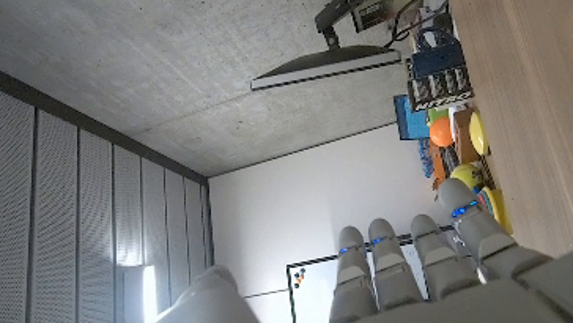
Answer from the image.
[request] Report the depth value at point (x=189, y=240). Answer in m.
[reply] 2.33
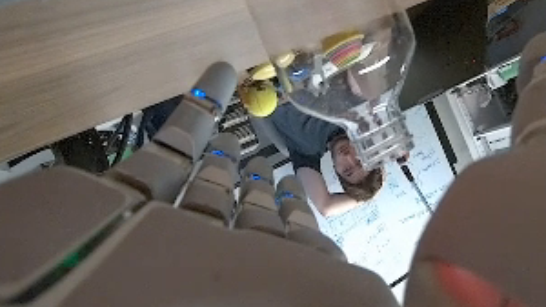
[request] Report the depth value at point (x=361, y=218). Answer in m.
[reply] 2.00
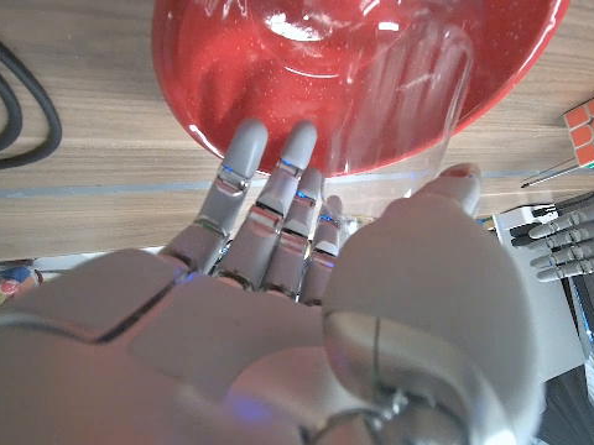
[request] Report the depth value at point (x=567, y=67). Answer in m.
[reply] 0.20
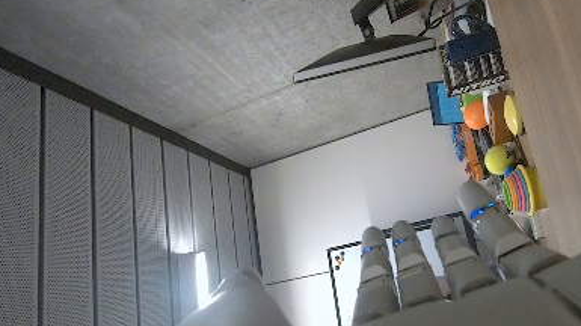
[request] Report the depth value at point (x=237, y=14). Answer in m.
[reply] 1.46
